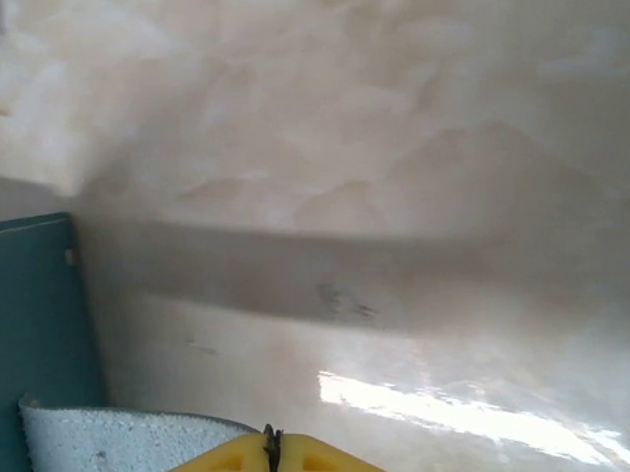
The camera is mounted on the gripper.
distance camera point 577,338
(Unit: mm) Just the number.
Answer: 119
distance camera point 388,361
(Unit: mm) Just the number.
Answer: 139
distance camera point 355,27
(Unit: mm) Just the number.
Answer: 128
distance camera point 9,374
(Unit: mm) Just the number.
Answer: 140
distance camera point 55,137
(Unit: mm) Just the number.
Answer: 179
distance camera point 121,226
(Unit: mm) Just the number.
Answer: 172
